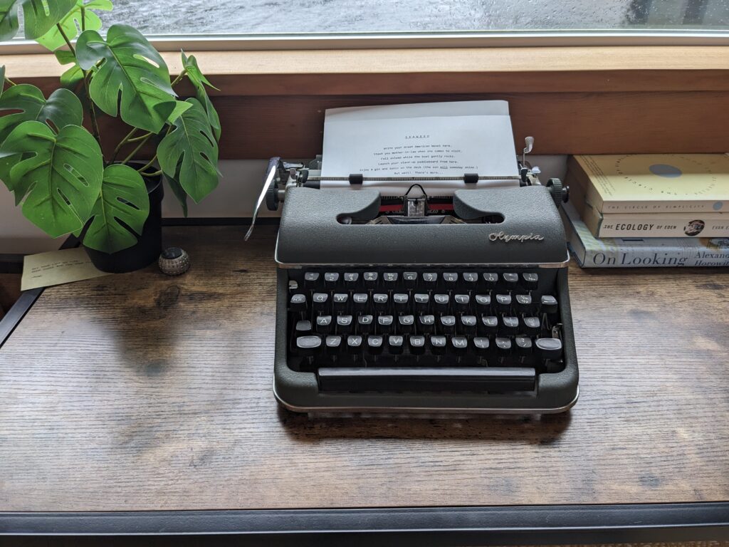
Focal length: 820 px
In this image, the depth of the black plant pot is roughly 0.933m.
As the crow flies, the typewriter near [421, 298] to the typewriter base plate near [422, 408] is 0.104m.
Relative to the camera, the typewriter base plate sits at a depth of 0.759m.
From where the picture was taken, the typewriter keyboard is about 0.791m away.
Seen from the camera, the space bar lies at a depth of 0.755m.
